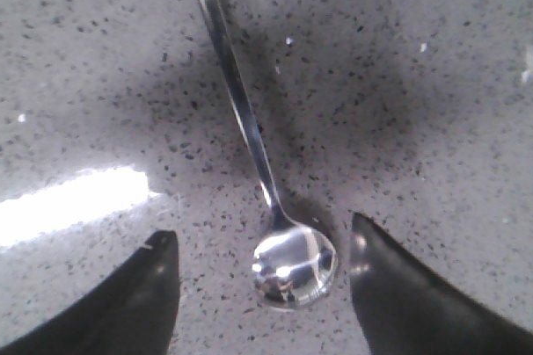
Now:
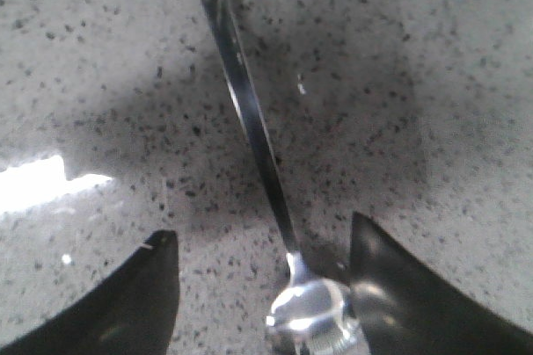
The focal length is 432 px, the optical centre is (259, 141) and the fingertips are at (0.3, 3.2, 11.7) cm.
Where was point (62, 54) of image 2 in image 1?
[89, 43]
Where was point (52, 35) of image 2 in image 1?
[82, 28]
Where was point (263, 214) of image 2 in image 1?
[249, 174]
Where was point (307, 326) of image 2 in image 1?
[289, 275]
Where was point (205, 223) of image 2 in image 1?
[202, 182]
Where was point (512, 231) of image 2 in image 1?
[460, 190]
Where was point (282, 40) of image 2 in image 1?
[261, 31]
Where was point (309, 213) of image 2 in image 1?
[287, 173]
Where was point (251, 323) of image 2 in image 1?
[242, 271]
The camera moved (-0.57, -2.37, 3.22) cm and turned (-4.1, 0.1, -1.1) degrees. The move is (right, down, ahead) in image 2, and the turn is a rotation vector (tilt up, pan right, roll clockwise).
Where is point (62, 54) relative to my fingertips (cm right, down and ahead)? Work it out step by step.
Same point in image 1: (89, 43)
Lens distortion: small
Without the rotation = (89, 43) rotated by (4.1, -0.1, 1.1) degrees = (87, 6)
Disparity in y = 6 - 54 = -48 px
Pixels from centre = 6 - 141 = -135 px
Depth = (focal length * move down - pixels from centre * move ahead) / disparity = (432 * (-2.37) - (-135) * 3.22) / (-48) = (-1023.84 - (-434.7)) / (-48) = -589.14 / (-48) = 12.3 cm
Right of the camera = (x - centre x) * depth / focal length = (62 - 259) * 12.3 / 432 = -5.6 cm
Down from the camera = (y - centre y) * depth / focal length = (54 - 141) * 12.3 / 432 = -2.5 cm
Offset = (right, down, depth) - fingertips = (-5.6, -2.5, 12.3) - (0.3, 3.2, 11.7) = (-5.9, -5.7, 0.6) cm
Between the fingers? no
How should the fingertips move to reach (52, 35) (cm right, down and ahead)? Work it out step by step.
Same point in image 1: (82, 28)
Lens distortion: small
Without the rotation = (82, 28) rotated by (4.1, -0.1, 1.1) degrees = (80, -9)
Disparity in y = -9 - 35 = -44 px
Pixels from centre = -9 - 141 = -150 px
Depth = (focal length * move down - pixels from centre * move ahead) / disparity = (432 * (-2.37) - (-150) * 3.22) / (-44) = (-1023.84 - (-483)) / (-44) = -540.84 / (-44) = 12.3 cm
Right of the camera = (x - centre x) * depth / focal length = (52 - 259) * 12.3 / 432 = -5.9 cm
Down from the camera = (y - centre y) * depth / focal length = (35 - 141) * 12.3 / 432 = -3.0 cm
Offset = (right, down, depth) - fingertips = (-5.9, -3.0, 12.3) - (0.3, 3.2, 11.7) = (-6.2, -6.2, 0.6) cm
Between the fingers? no
